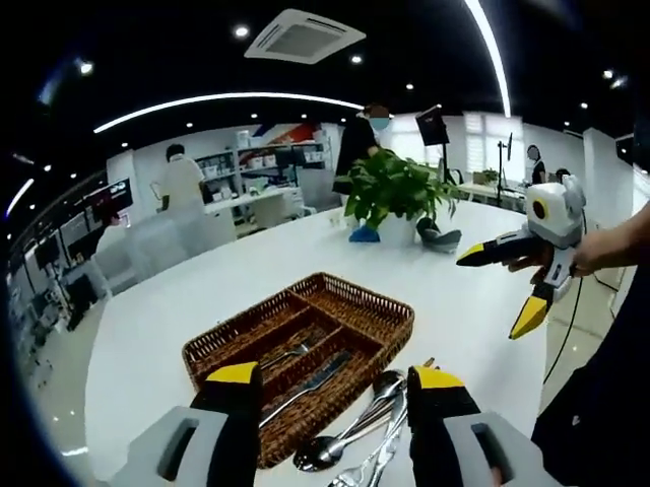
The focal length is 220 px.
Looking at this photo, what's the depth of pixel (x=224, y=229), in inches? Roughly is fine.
The camera is 103 in from pixel (x=224, y=229).
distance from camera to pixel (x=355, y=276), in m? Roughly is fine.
It's 0.56 m away.
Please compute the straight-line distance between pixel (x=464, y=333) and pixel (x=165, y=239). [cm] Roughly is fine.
It comes to 121 cm.
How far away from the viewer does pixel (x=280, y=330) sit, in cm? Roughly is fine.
I'd say 36 cm.
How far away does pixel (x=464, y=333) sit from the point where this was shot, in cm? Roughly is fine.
Roughly 34 cm.
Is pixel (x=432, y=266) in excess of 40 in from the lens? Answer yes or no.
No
